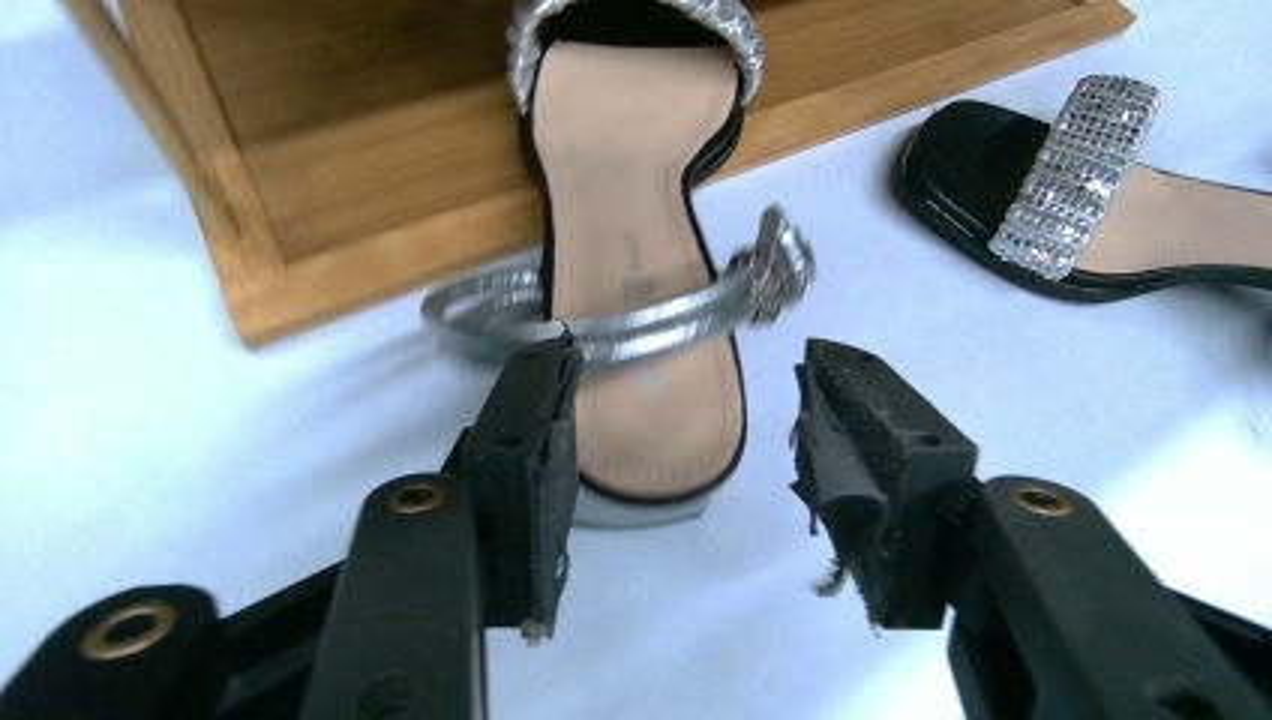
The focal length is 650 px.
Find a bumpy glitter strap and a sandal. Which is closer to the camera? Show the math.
Bumpy glitter strap: at (1093, 142), depth: about 24.5 cm
Sandal: at (1138, 217), depth: about 27.1 cm
Compare the depths: 24.5 < 27.1
Closer to the camera: bumpy glitter strap
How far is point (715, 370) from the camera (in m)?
0.198
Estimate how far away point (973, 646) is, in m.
0.070
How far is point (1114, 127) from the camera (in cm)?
24.7
